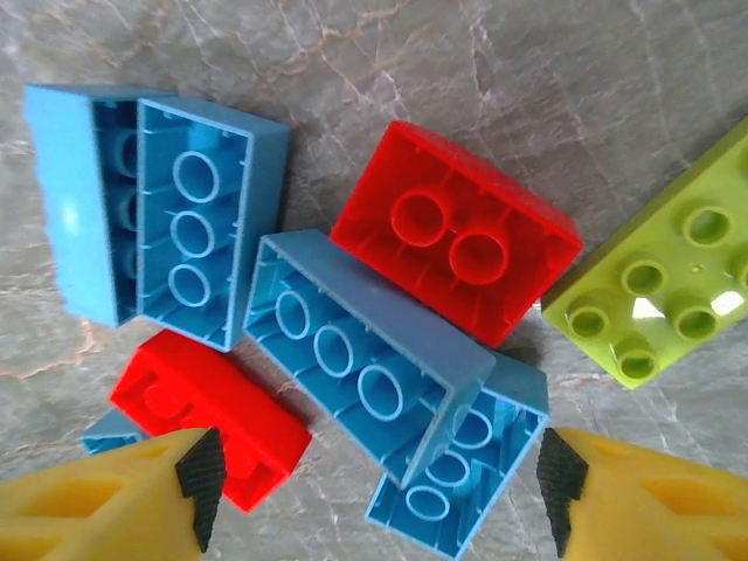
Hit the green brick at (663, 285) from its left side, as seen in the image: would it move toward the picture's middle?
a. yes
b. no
b
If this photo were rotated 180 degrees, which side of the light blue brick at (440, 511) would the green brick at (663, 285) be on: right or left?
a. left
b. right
a
